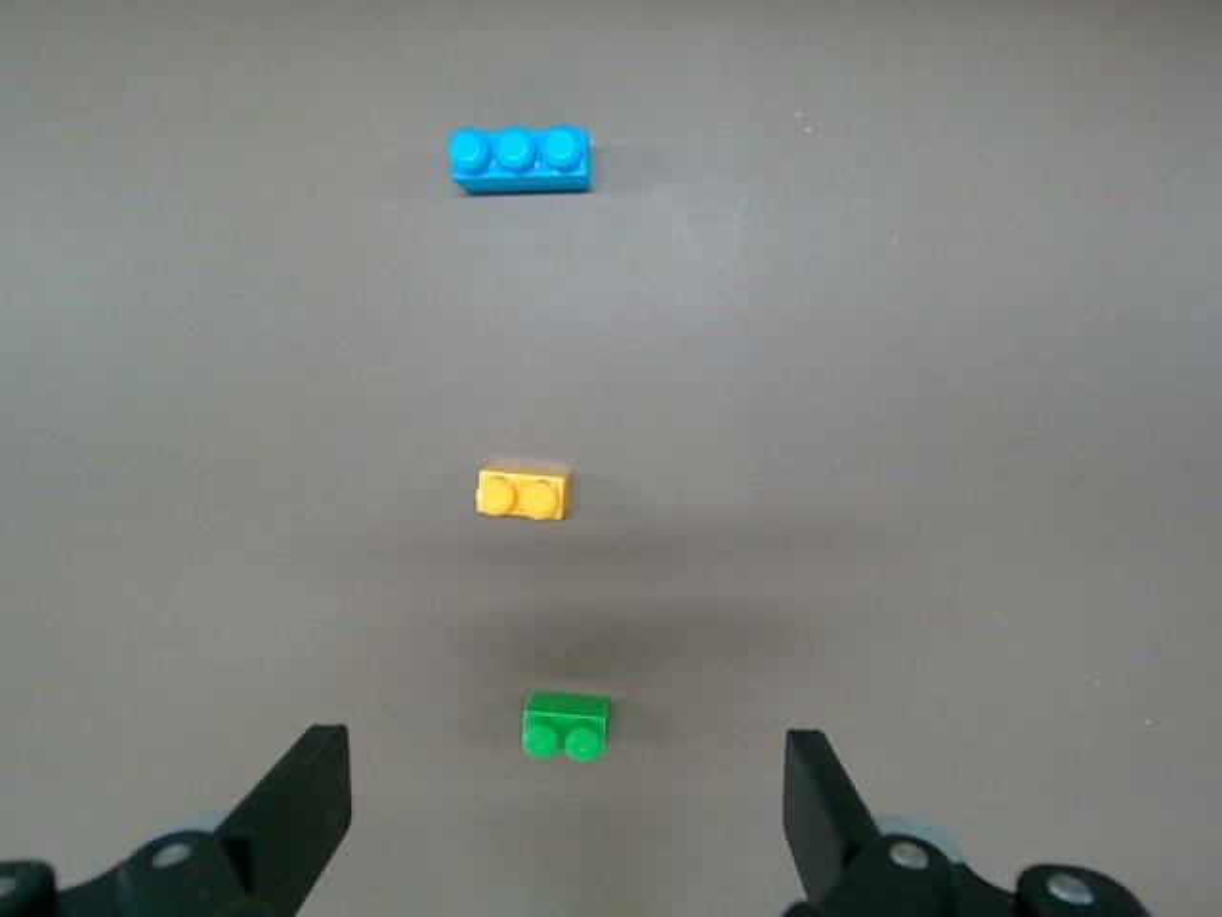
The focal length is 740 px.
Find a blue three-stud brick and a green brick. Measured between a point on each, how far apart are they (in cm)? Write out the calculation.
Blue three-stud brick: pixel (516, 161), depth ≈ 50.3 cm
Green brick: pixel (558, 721), depth ≈ 56.1 cm
Difference in the image plane ≈ 40.2 cm
Depth difference = 56.1 - 50.3 = 5.8 cm
Straight-line distance = √(difference in the image plane² + depth difference²) = √(40.2² + 5.8²) = 40.6 cm
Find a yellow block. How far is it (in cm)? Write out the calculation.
Position in the image: (510, 491)
Edges: (478, 488), (566, 496)
Size in pixels = √((566 - 478)² + (496 - 488)²) = 88 px
True size ≈ 6.2 cm
Distance = focal length · true size / size in pixels = 740 · 6.2 / 88 = 52.1 cm
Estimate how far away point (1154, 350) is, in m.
0.544
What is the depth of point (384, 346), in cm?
56.4
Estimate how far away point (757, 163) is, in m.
0.536
